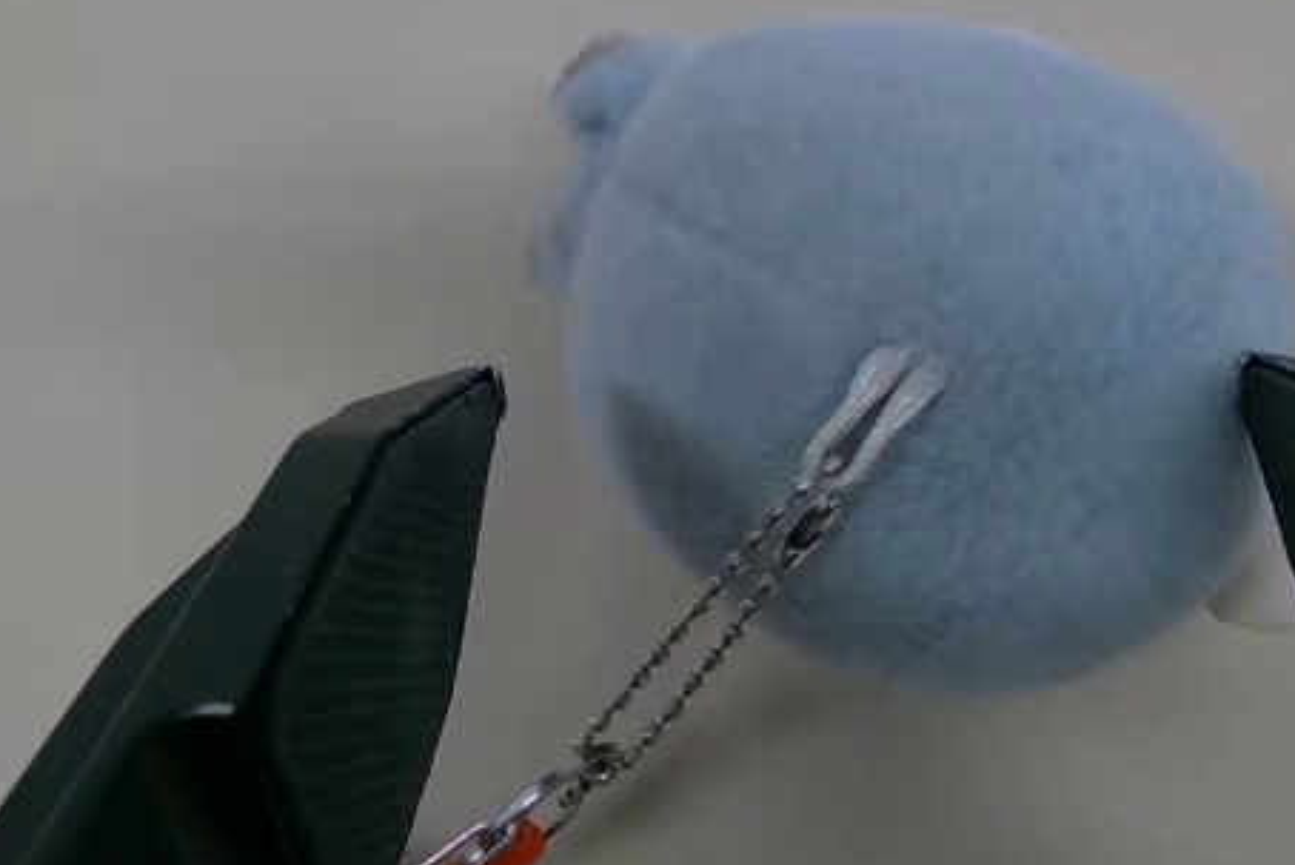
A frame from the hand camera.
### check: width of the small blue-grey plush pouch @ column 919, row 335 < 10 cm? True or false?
true

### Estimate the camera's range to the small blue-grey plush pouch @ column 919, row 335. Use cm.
9.7 cm

